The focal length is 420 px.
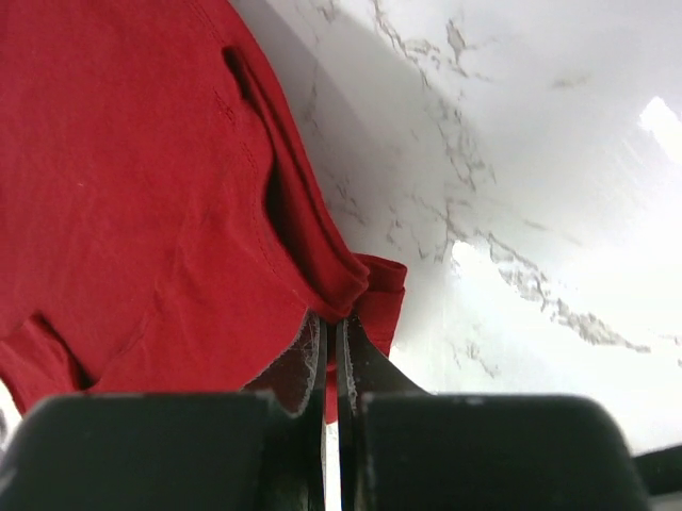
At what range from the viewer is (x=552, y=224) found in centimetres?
15.3

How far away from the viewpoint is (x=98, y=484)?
0.030 metres

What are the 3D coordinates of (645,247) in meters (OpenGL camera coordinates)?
(0.105, 0.003, -0.142)

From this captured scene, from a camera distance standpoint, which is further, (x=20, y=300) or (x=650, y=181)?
(x=20, y=300)

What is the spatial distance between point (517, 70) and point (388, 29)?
5.0 cm

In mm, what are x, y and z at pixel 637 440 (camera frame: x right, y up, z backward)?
(122, -75, -168)

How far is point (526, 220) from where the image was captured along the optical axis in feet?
0.516

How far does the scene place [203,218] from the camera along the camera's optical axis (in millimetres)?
231

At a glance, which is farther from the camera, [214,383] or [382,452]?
[214,383]

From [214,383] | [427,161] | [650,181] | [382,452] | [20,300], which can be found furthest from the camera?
[20,300]

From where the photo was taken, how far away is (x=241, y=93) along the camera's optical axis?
0.590ft

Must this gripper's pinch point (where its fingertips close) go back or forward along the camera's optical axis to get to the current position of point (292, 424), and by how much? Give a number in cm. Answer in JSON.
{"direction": "back", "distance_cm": 10.5}

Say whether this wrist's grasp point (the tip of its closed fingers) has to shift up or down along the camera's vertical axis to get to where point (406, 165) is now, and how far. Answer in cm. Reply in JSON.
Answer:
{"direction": "up", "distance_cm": 5.8}

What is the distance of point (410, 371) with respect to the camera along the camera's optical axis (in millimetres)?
212

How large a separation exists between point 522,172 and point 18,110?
0.321 meters

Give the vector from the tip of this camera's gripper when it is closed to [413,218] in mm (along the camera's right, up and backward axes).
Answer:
(34, 37, -31)

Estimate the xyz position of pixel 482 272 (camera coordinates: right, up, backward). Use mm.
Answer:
(60, -6, -174)

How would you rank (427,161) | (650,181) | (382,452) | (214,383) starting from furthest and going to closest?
(214,383)
(427,161)
(650,181)
(382,452)

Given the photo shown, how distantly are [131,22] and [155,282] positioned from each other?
0.509 ft

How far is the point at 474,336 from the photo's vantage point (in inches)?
7.37

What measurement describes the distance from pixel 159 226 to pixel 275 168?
0.123 metres

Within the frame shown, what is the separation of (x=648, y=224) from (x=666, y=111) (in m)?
0.036

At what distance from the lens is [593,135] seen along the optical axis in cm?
13.7

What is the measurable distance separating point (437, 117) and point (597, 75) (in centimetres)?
5.3

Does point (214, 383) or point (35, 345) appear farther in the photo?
point (35, 345)

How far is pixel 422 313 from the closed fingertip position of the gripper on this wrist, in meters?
0.063

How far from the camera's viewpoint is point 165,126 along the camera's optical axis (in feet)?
0.731
